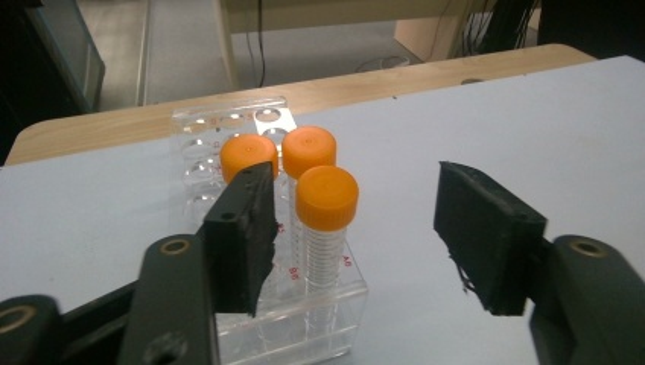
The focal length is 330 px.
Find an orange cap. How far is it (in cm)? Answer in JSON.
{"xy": [327, 186], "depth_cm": 10.7}
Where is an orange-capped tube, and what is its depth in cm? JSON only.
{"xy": [250, 149], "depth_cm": 11.8}
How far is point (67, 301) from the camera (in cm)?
19.9
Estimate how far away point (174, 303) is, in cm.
5.3
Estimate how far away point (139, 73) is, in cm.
176.7
